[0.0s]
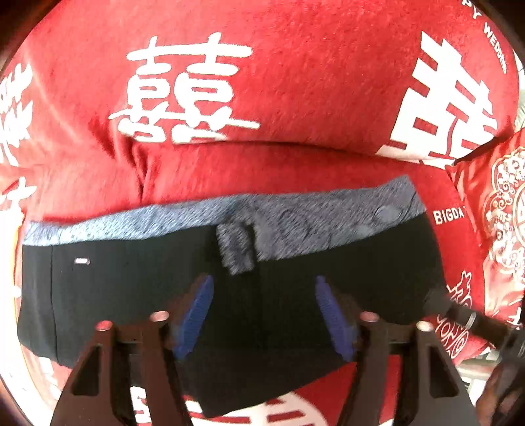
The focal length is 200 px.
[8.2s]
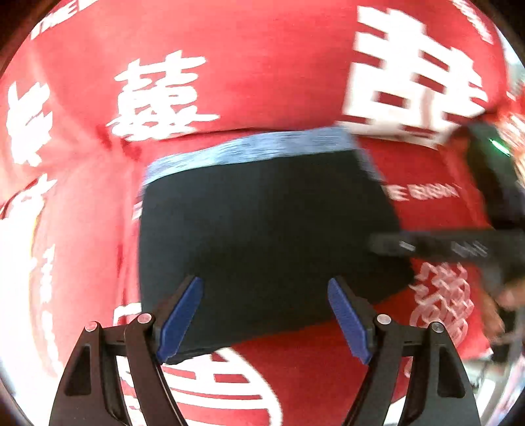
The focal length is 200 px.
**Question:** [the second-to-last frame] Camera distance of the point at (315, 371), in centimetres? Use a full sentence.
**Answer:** The photo places the point at (315, 371) at a depth of 14.3 cm.

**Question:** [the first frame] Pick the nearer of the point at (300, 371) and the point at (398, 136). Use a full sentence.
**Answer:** In the depth comparison of the point at (300, 371) and the point at (398, 136), the closer one is the point at (300, 371).

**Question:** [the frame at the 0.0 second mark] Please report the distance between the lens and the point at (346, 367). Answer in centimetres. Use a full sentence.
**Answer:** The distance from the camera to the point at (346, 367) is 14.8 cm.

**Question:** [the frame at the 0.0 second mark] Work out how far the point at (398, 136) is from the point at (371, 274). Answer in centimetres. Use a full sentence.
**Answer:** The real-world distance between the point at (398, 136) and the point at (371, 274) is approximately 18.3 cm.

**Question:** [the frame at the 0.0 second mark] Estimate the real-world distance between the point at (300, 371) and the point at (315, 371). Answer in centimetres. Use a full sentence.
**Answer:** distance from the point at (300, 371) to the point at (315, 371) is roughly 1.6 cm

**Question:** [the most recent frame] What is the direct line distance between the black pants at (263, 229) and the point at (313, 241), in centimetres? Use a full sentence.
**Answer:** As the crow flies, the black pants at (263, 229) to the point at (313, 241) is 5.0 cm.

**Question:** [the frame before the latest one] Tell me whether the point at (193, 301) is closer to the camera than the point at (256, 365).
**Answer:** Yes

